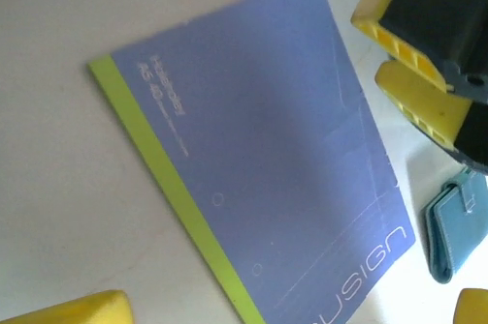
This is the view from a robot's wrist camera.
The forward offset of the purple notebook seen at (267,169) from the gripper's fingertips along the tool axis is 12.5 cm.
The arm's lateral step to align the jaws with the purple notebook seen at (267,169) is 1.3 cm left.
